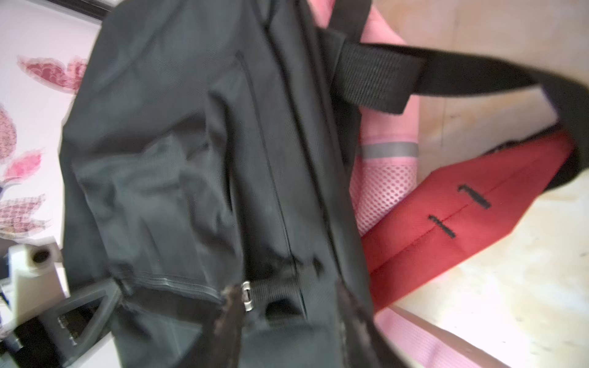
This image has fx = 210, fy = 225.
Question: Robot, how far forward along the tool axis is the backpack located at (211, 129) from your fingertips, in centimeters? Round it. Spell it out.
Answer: seven centimetres

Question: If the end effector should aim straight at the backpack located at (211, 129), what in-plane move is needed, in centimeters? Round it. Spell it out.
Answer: left six centimetres / up five centimetres

